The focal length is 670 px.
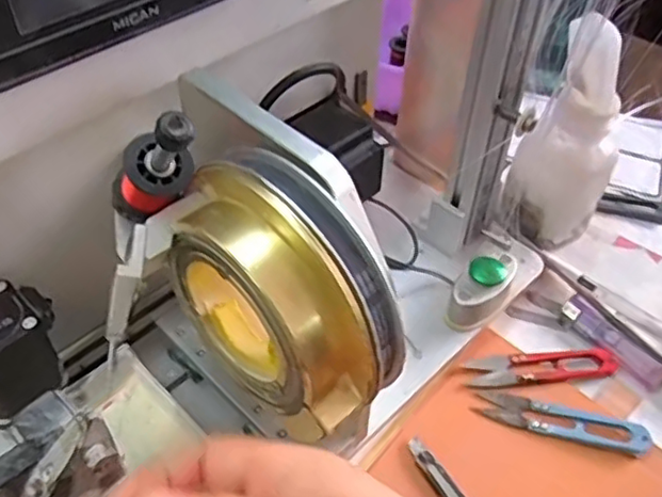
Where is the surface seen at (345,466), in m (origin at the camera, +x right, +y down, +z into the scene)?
(0.005, 0.077, 0.234)

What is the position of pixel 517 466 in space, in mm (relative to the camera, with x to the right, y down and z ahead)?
(110, 129, 395)

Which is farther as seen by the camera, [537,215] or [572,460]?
[537,215]

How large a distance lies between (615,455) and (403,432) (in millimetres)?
126

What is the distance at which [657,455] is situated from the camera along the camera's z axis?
0.397m

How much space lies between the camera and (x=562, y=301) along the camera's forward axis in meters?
0.478

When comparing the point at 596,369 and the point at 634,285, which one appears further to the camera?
the point at 634,285

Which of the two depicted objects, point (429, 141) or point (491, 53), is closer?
point (491, 53)

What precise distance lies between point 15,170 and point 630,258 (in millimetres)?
429

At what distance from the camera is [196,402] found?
1.319ft

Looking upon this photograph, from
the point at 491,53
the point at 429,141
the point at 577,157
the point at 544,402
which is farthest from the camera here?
the point at 429,141

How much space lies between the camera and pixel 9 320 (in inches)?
12.74

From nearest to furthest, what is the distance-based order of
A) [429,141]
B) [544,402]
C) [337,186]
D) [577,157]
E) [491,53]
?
1. [337,186]
2. [491,53]
3. [544,402]
4. [577,157]
5. [429,141]

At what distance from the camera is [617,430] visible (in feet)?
1.325

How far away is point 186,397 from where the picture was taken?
0.404 metres

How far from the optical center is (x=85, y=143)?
1.169 ft

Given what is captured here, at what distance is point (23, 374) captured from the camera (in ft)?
1.098

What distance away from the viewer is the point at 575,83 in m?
0.422

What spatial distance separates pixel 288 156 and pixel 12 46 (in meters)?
0.109

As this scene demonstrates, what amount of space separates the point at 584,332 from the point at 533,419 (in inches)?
3.25

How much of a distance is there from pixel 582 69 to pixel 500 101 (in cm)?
6.0

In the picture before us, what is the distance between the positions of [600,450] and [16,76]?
0.368 meters

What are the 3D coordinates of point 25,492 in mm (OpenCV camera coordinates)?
(-113, 90, 247)
